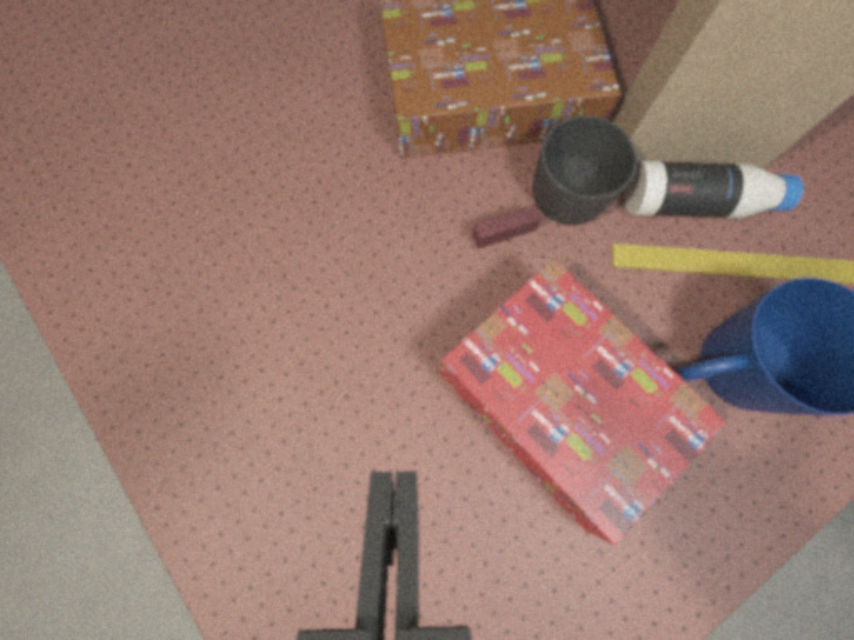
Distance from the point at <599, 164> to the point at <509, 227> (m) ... 0.110
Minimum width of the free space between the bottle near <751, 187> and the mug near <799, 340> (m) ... 0.081
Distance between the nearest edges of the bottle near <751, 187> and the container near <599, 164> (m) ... 0.011
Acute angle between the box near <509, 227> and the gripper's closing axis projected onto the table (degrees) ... 18
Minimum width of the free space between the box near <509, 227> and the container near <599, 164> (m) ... 0.009
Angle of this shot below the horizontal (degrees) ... 75
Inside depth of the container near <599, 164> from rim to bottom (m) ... 0.047
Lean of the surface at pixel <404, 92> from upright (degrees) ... 89
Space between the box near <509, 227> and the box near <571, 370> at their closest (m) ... 0.046
